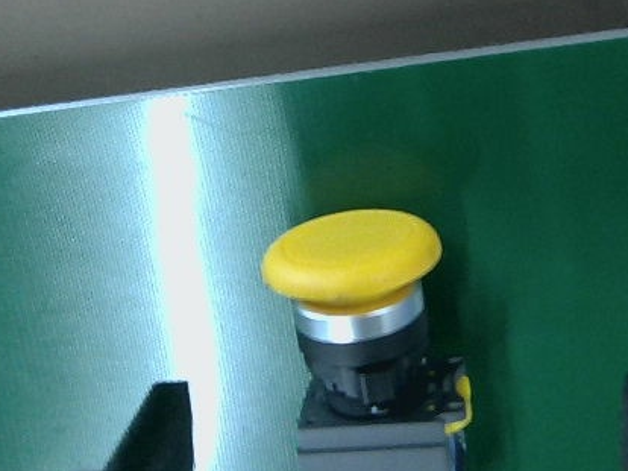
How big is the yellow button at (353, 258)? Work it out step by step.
Real size ≈ 4.0 cm
Endpoints: (264, 258), (439, 258)
Size in the image = 439 - 264 = 175 px
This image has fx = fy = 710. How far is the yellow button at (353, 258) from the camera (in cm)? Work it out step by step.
Depth = focal length · real size / size in the image = 710 · 4.0 / 175 = 16.2 cm
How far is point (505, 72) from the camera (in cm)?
16.4
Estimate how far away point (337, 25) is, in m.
0.236
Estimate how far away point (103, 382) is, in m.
0.192
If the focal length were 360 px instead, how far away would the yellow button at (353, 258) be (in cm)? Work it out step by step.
Depth = focal length · real size / size in the image = 360 · 4.0 / 175 = 8.2 cm
